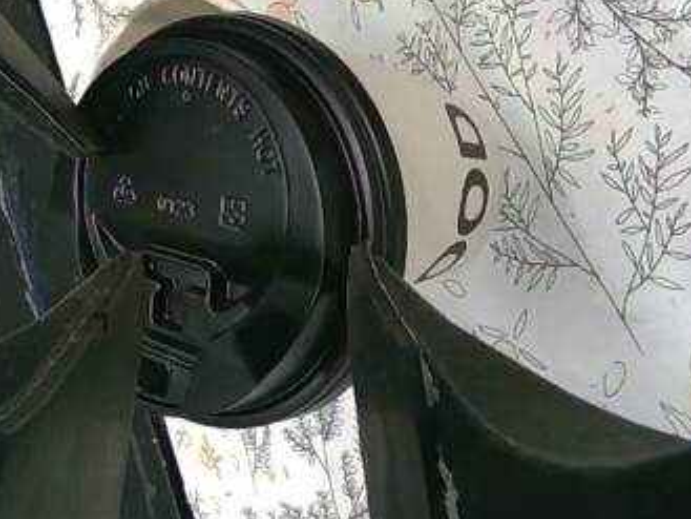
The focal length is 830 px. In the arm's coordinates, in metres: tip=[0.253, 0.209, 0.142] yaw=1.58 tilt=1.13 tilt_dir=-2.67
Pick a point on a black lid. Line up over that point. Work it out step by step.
Black lid: at (244, 173)
Going straight down, the gripper lands at: (281, 270)
Error right in the image ≈ -0.009 m
Error up in the image ≈ 0.018 m
Image right, in the arm's axes = (cos(yaw), sin(yaw)) = (cos(1.58), sin(1.58)) = (-0.009, 1.000)
Image up, in the arm's axes = (-sin(yaw), cos(yaw)) = (-1.000, -0.009)
Move = error right × image right + error up × image up = -0.009 × (-0.009, 1.000) + 0.018 × (-1.000, -0.009) = (-0.018, -0.009) m
Target = tip + move = (0.253, 0.209) + (-0.018, -0.009) = (0.235, 0.200) m
Distance to move = √((-0.018)² + (-0.009)²) = 0.02012 m
Lined up before the move (within 0.02 m)? 0.02012 ≥ 0.02, so no
